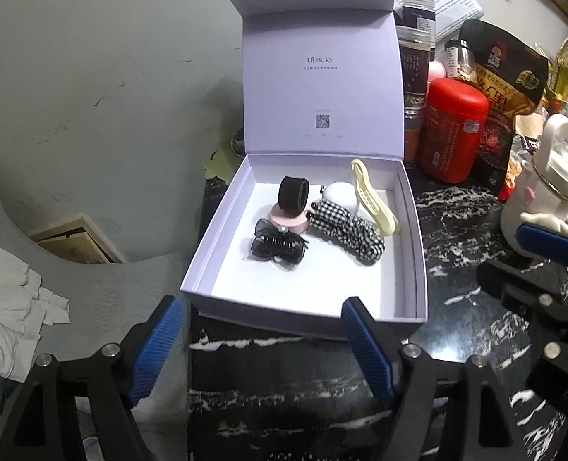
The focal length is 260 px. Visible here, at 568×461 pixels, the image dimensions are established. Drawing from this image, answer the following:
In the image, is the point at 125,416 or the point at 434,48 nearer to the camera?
the point at 125,416

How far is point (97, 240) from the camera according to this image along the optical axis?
0.64 metres

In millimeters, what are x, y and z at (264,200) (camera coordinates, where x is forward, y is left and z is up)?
(362, 27, 43)

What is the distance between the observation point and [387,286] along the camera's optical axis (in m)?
0.26

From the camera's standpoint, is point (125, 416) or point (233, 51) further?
point (233, 51)

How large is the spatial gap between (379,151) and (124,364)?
13.37 inches

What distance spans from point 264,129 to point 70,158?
1.666ft

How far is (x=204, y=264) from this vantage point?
0.26m

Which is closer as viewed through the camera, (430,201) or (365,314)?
(365,314)

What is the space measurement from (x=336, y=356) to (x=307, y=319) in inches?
2.28

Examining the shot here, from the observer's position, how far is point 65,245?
2.006 feet

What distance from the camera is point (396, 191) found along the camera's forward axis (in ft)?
1.07

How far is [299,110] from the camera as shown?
12.35 inches

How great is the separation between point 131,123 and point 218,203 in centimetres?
28.7

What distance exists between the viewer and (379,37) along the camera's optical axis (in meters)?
0.25

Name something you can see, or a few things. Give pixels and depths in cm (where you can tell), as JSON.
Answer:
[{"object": "open lilac gift box", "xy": [205, 261], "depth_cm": 25.7}, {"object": "black band", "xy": [294, 193]}, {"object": "pink round case", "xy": [292, 224], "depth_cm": 30.1}, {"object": "red canister", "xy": [453, 129], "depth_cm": 28.2}, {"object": "checked scrunchie", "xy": [348, 228], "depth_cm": 27.7}, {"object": "black mesh bow clip", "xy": [277, 247]}]

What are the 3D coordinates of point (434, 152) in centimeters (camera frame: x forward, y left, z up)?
(33.2, -23.6, 11.9)

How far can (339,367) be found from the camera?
0.21 metres
